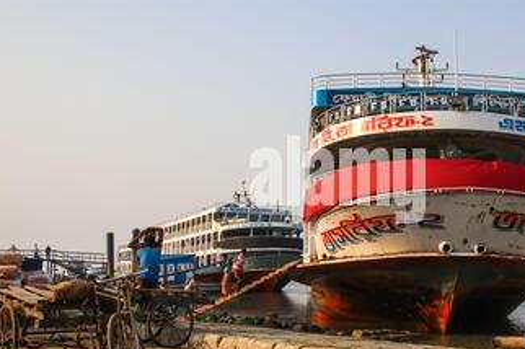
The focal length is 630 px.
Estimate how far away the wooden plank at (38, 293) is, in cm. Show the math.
Edges: (21, 287), (53, 294)
Real size ≈ 33.0 cm
Size in the image = √((53 − 21)² + (294 − 287)²) = 33 px
Depth = focal length × real size / size in the image = 630 × 33.0 / 33 = 630.0 cm
